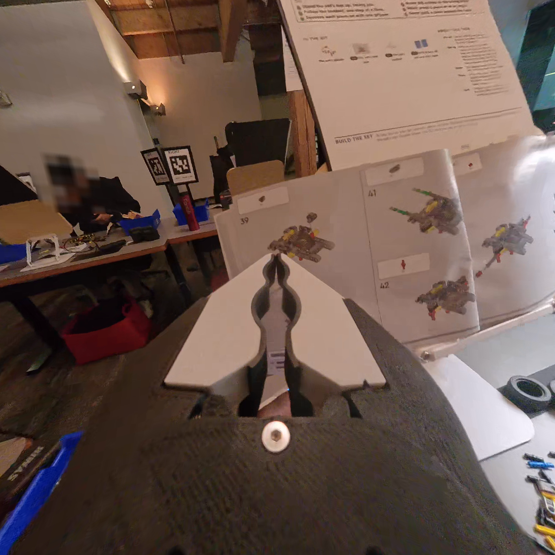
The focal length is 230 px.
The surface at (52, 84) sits 2.98 metres from the camera.
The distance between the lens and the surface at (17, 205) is 1.19 metres.
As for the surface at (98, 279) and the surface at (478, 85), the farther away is the surface at (98, 279).
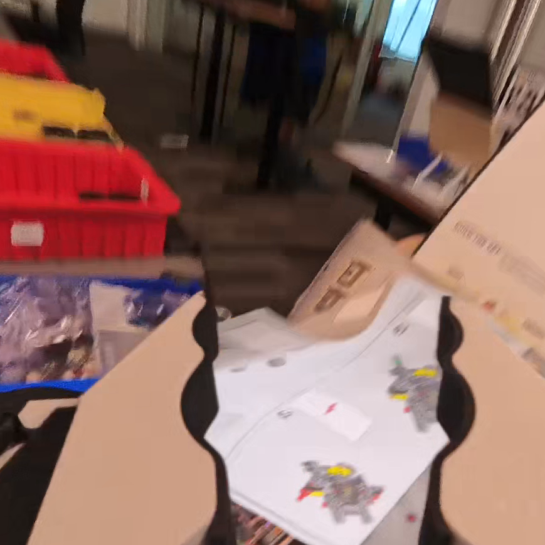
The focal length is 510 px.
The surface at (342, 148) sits 2.42 metres from the camera.
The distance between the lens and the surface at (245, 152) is 4.58 metres.
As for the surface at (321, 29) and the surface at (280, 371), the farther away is the surface at (321, 29).
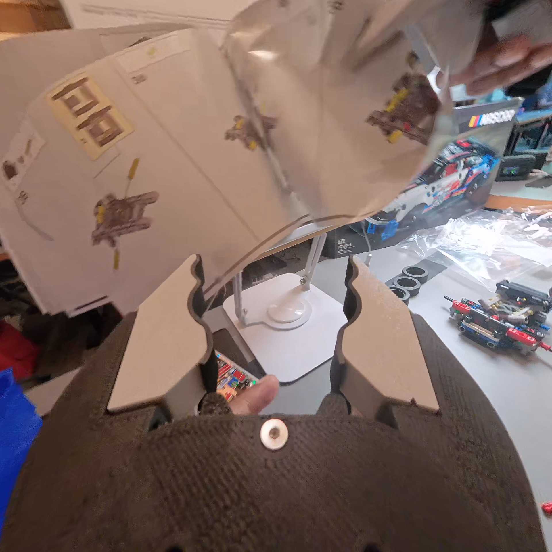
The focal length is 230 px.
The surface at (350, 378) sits 0.07 metres from the camera.
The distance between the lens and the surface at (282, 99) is 0.19 metres.
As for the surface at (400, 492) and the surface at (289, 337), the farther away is the surface at (289, 337).
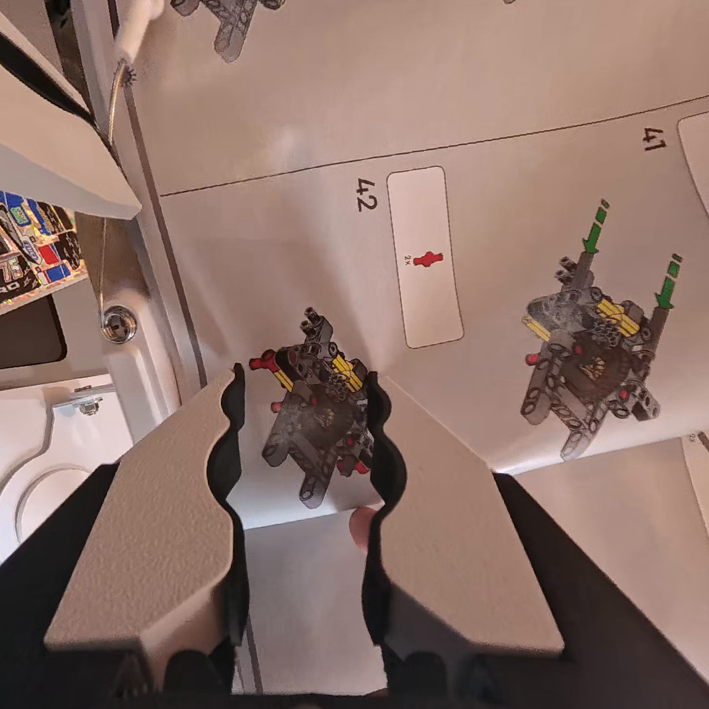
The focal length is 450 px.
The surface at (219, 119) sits 0.14 metres from the camera.
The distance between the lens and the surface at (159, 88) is 0.14 metres.
